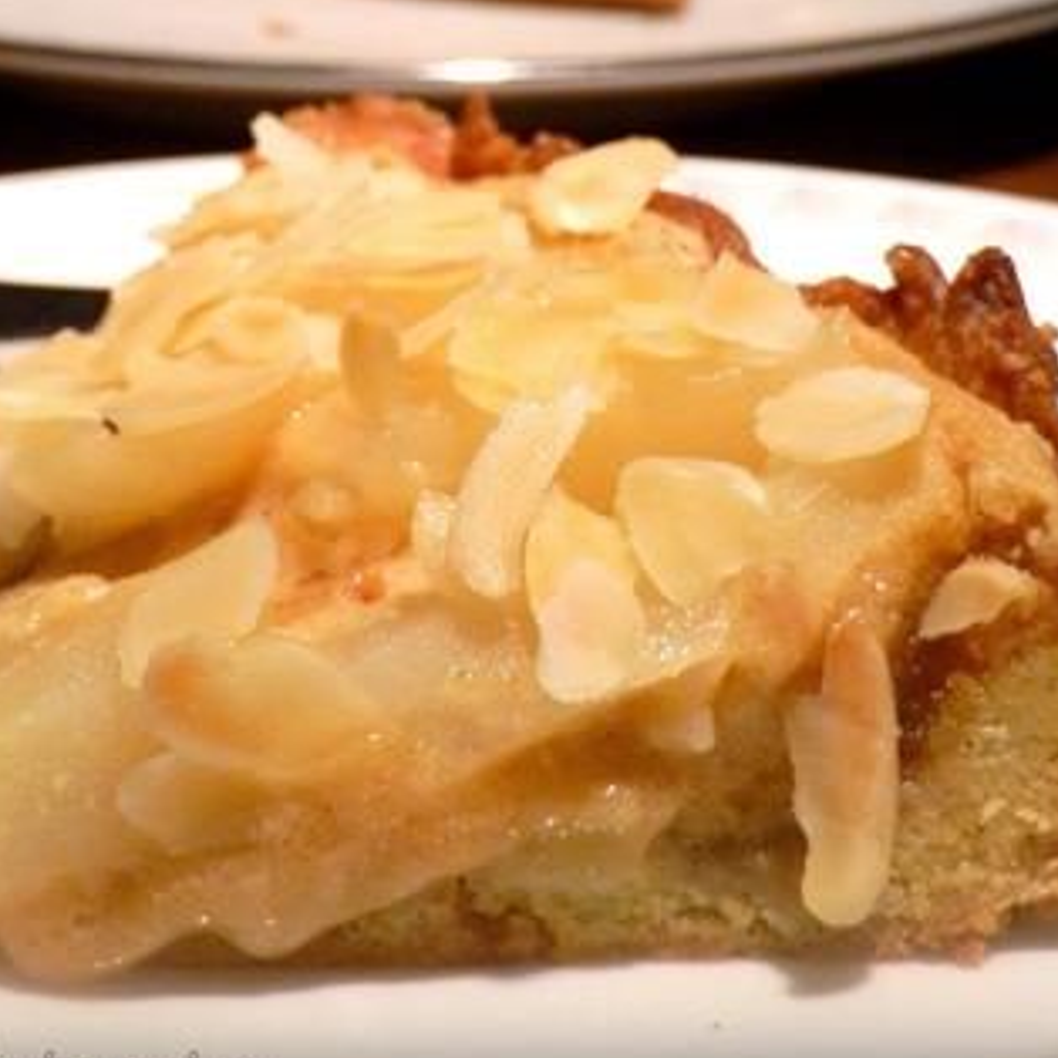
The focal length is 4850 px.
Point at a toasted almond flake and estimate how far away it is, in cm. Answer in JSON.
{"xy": [847, 776], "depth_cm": 32.4}
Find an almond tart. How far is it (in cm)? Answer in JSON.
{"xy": [507, 594], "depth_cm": 32.2}
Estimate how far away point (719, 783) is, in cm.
33.0
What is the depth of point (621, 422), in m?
0.333
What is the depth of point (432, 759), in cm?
32.2
